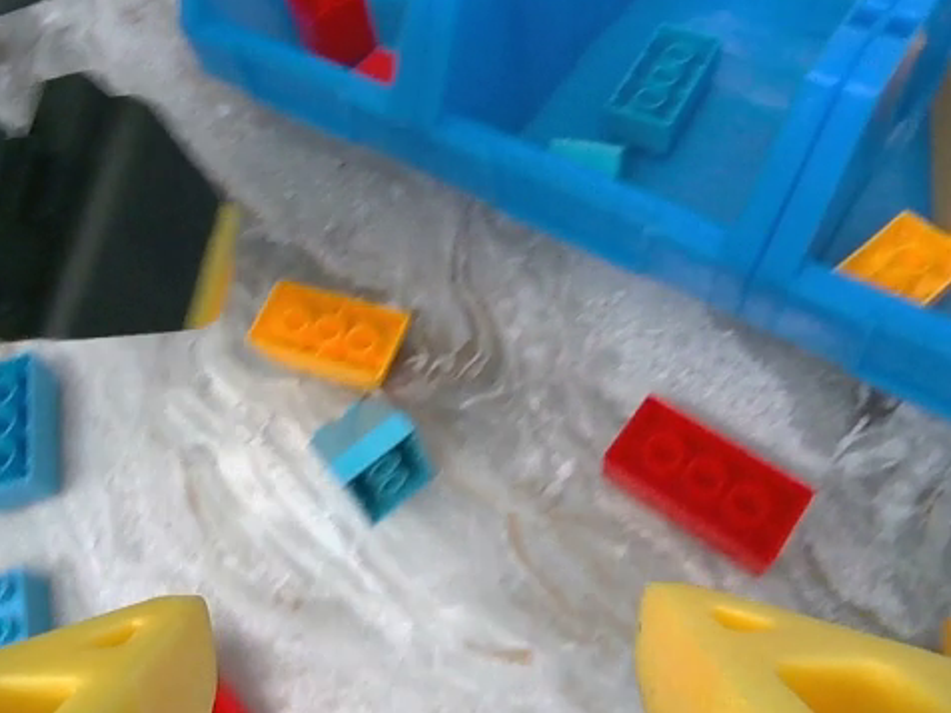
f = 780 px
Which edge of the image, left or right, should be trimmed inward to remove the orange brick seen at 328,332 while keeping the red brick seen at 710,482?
left
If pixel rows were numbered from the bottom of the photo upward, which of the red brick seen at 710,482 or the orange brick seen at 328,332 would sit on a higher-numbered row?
the orange brick
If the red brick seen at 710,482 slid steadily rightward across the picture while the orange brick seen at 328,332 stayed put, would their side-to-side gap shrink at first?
no
